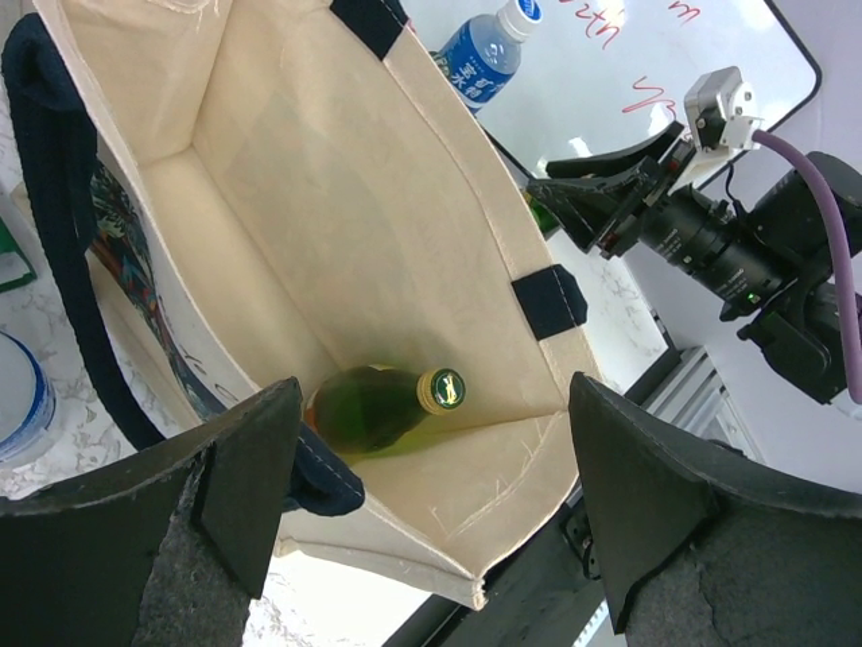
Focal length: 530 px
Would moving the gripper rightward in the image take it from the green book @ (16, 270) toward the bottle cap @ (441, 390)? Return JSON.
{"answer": "yes"}
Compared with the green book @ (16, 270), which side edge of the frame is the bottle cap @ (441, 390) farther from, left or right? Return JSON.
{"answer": "left"}
